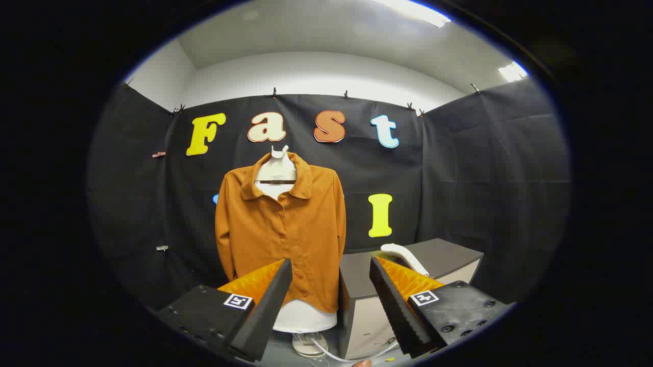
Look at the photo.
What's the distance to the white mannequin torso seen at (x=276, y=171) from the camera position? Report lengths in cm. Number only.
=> 52.3
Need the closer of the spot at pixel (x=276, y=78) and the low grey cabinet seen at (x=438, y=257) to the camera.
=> low grey cabinet seen at (x=438, y=257)
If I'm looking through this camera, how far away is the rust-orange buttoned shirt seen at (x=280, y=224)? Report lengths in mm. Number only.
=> 482
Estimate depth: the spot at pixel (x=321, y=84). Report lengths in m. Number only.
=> 1.015
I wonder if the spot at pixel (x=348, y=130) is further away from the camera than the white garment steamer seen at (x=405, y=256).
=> yes
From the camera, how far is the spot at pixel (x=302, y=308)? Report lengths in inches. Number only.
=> 17.3
